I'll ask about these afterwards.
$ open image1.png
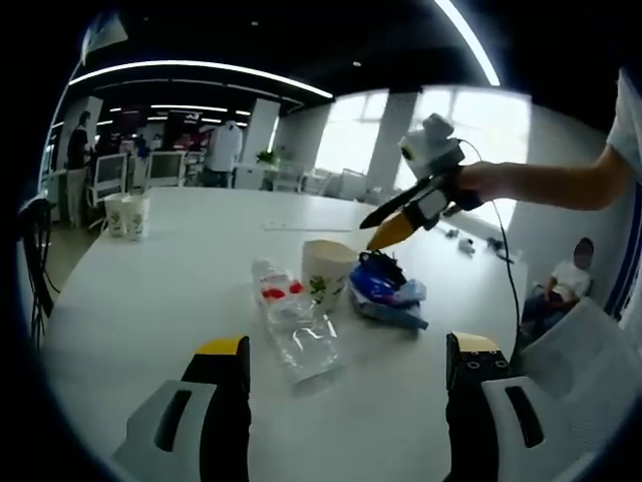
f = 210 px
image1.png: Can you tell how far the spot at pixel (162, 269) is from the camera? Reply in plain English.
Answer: Its depth is about 9.6 inches.
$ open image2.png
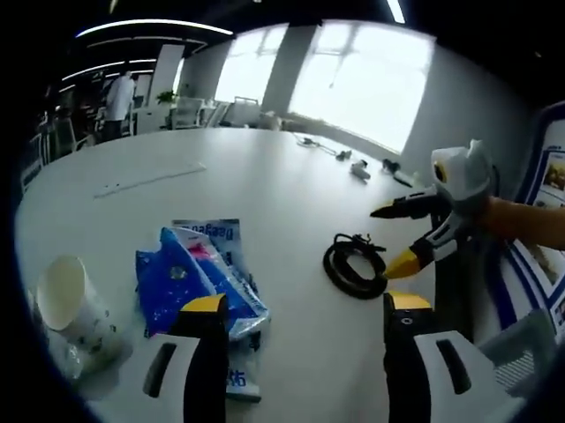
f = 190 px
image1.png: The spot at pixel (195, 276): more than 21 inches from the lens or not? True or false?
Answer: False.
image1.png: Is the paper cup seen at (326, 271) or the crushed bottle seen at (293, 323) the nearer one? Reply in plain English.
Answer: I'd say the crushed bottle.
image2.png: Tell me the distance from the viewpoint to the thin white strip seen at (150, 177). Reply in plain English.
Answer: The thin white strip seen at (150, 177) sits about 12.5 inches away.
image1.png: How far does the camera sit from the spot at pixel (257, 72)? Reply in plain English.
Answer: Looks like 104.4 inches.
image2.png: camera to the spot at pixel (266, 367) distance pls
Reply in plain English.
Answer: Maybe 4.9 inches.
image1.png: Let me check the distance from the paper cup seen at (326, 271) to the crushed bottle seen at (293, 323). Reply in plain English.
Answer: 3.3 inches or so.
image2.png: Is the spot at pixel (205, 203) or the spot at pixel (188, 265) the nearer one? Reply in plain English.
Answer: The spot at pixel (188, 265), by the look of it.
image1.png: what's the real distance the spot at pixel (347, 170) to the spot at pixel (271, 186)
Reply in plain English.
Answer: Around 53.4 inches.
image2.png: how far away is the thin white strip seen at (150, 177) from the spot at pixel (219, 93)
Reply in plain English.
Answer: About 164.9 inches.
